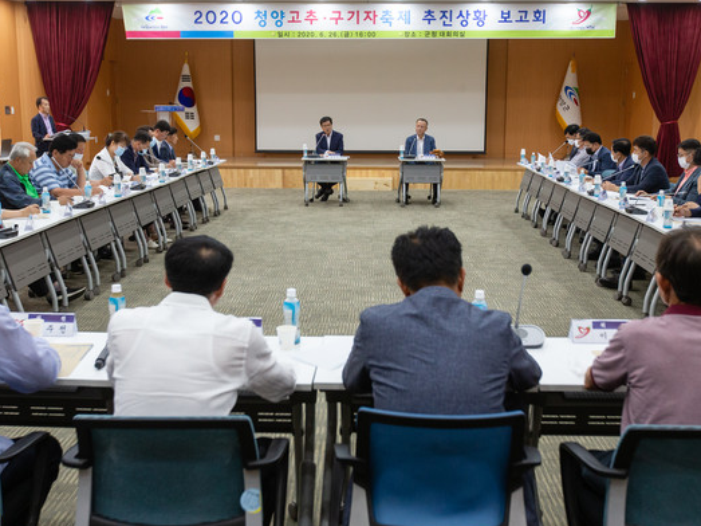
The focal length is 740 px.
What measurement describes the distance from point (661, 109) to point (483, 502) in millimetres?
10769

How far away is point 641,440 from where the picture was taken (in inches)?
61.9

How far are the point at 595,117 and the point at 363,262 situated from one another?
8.38 meters

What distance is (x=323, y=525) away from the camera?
2188 millimetres

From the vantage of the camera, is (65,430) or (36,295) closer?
(65,430)

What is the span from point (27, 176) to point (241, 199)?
16.7ft

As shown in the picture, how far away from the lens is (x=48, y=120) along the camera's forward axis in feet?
33.7

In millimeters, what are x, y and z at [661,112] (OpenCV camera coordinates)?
(4701, -2280, 11041)

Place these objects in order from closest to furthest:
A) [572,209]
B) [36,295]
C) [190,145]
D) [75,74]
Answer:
[36,295], [572,209], [75,74], [190,145]

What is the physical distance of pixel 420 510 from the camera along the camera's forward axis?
5.37ft

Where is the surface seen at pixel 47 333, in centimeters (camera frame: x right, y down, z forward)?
(-108, 25, 264)

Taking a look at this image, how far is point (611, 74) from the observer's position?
13.2 meters

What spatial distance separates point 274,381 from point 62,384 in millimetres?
730

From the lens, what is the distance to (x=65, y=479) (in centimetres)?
286

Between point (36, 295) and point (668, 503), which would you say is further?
point (36, 295)

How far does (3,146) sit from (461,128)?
732 centimetres

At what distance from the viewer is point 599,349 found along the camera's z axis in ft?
8.04

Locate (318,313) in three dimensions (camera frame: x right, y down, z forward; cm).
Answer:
(-22, 34, 506)

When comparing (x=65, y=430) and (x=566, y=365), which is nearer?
(x=566, y=365)

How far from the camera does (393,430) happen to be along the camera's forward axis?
1.57 metres

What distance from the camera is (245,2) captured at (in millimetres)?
10548

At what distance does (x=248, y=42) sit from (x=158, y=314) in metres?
12.2

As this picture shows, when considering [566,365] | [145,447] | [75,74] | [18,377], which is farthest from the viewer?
[75,74]
